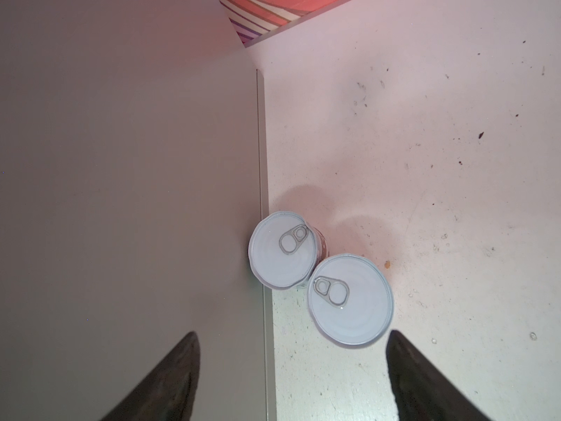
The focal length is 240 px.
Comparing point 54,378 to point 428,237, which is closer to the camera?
point 54,378

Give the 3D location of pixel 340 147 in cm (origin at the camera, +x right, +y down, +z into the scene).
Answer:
(8.0, -7.8, 31.1)

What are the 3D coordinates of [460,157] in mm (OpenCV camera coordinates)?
(201, -55, 255)

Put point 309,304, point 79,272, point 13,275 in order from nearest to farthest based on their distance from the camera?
point 13,275
point 79,272
point 309,304

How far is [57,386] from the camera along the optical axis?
0.333ft

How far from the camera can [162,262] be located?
16.0cm

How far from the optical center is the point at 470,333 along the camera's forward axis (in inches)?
8.46

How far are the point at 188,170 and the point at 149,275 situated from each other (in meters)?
0.083

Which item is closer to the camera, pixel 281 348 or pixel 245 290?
pixel 245 290

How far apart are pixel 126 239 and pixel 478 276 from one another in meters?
0.297

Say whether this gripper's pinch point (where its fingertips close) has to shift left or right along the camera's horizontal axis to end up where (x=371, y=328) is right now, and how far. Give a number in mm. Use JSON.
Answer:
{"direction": "right", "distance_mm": 74}

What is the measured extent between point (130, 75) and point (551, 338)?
380 millimetres

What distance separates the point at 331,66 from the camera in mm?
349

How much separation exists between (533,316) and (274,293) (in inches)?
9.91

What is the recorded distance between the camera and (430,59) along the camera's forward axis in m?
0.295

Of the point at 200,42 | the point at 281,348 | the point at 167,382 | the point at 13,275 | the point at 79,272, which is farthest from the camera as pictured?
the point at 281,348

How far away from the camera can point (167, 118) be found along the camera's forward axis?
182 mm

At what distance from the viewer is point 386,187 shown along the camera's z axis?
0.276 meters

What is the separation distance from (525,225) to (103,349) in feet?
1.125

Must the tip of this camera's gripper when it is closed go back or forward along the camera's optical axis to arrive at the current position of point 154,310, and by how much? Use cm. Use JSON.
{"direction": "forward", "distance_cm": 5.4}

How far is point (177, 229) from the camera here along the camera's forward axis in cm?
17.6

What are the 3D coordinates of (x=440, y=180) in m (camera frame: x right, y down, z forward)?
(0.179, -0.031, 0.256)

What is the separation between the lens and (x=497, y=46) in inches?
10.58

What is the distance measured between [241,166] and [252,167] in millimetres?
28

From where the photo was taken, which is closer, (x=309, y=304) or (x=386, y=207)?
(x=309, y=304)

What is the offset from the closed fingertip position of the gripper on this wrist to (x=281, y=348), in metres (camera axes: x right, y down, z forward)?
(-0.001, 0.101, 0.181)

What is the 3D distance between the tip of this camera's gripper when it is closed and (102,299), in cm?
9.6
